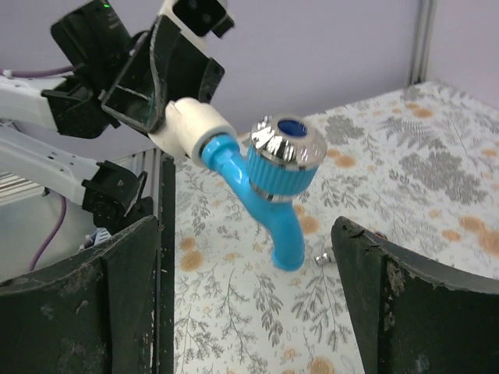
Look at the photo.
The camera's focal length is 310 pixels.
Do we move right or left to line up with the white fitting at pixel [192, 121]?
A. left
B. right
A
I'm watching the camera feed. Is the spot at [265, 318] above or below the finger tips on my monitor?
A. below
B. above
A
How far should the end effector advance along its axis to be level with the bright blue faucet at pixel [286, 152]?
19 millimeters
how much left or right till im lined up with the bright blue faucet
20 millimeters right
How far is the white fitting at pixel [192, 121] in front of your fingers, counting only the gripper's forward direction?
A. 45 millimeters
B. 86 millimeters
B
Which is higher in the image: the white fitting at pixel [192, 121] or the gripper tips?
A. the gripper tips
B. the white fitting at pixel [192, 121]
B
